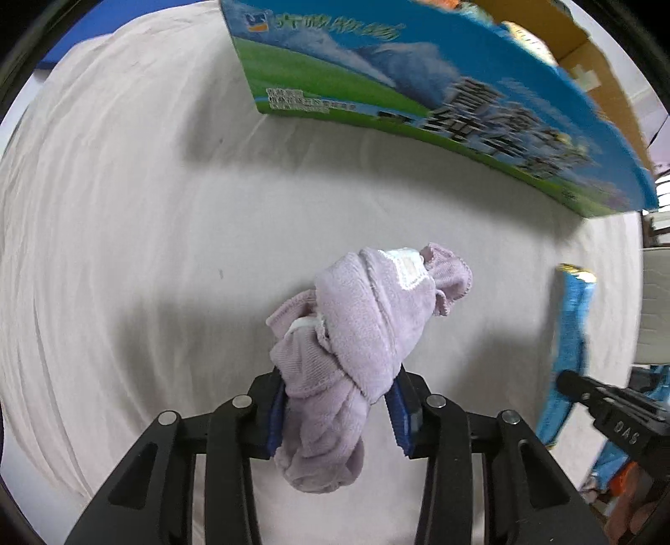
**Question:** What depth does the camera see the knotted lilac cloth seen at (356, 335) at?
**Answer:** 84 millimetres.

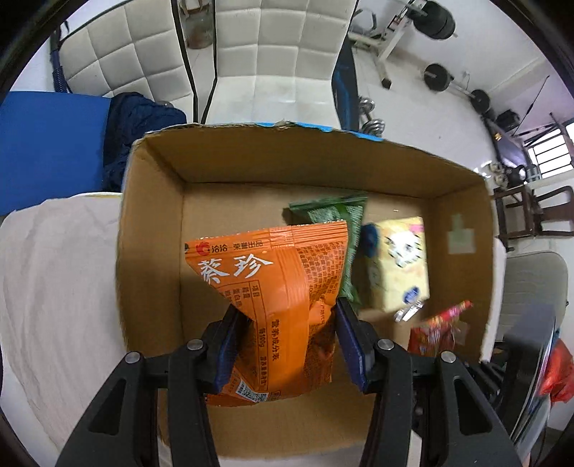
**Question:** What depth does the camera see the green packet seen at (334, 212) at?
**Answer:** 202 millimetres.

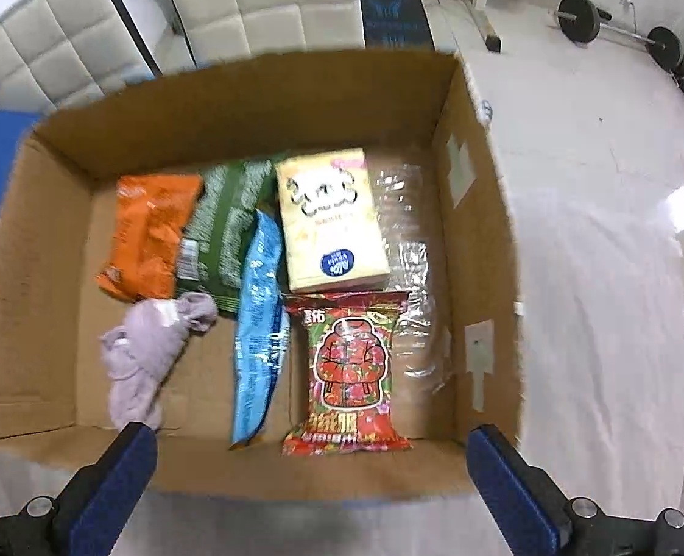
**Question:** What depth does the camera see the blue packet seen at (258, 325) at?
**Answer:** 242 millimetres.

